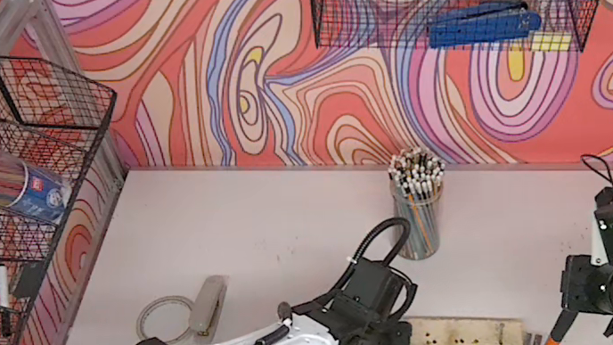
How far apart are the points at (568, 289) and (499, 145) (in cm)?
54.6
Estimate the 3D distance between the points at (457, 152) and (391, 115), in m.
0.15
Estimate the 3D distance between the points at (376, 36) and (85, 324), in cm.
65.0
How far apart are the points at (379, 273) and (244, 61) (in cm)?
53.7
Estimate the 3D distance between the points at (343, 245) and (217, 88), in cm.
35.0
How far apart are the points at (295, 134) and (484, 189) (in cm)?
37.5
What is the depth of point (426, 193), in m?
0.98
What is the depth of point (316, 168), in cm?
126.1
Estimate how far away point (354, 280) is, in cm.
75.5
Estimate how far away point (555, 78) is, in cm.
113.3
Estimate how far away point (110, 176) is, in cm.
123.4
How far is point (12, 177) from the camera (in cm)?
74.0
